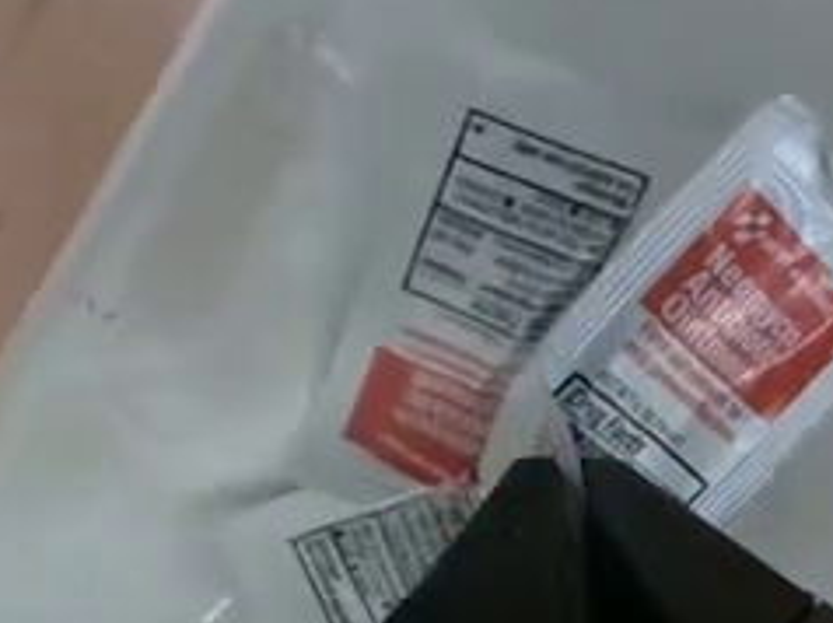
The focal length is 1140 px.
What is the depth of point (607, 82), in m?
0.138
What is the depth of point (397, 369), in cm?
14.5
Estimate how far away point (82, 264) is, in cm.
14.3
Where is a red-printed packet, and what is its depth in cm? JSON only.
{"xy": [761, 292], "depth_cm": 13.6}
